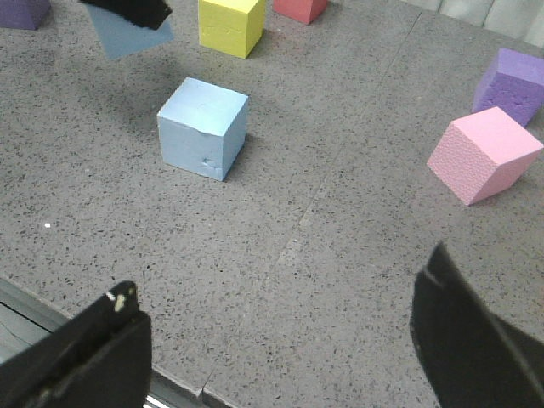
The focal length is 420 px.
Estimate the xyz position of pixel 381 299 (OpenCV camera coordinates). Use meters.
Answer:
(0.089, 0.084, 0.334)

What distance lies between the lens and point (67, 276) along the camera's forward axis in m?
0.318

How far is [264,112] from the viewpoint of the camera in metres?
0.460

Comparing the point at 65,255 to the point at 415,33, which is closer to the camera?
the point at 65,255

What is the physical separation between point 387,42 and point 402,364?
1.434ft

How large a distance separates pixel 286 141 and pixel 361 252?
143 millimetres

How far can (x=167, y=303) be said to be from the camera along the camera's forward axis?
31.3 centimetres

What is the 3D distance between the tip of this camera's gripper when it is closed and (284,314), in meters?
0.210

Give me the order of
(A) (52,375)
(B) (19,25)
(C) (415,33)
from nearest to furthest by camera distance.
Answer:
(A) (52,375) → (B) (19,25) → (C) (415,33)

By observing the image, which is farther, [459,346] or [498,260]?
[498,260]

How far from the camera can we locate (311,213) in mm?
380

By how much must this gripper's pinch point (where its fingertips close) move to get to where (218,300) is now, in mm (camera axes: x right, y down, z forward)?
(-42, 49, 202)

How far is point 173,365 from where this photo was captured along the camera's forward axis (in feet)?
0.943

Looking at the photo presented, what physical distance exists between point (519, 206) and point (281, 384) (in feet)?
0.962

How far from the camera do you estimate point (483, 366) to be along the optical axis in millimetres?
80

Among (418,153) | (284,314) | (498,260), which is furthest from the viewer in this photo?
(418,153)

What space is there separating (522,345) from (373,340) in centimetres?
25.2

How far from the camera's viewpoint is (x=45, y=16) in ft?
1.724

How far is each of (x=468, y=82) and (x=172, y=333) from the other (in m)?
0.471

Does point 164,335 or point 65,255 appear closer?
point 164,335

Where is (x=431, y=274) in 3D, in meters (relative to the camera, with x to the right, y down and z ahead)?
(0.042, 0.021, 0.111)

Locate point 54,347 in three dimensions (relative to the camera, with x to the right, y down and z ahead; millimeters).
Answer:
(-41, 29, 81)

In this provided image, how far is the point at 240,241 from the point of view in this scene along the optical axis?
0.353 m

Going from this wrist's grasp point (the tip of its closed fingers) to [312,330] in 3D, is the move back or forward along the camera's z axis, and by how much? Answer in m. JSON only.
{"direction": "forward", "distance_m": 0.196}

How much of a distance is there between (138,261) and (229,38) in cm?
29.9

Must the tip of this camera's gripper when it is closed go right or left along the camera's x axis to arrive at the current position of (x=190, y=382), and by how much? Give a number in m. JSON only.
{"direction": "left", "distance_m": 0.056}

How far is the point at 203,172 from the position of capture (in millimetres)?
390
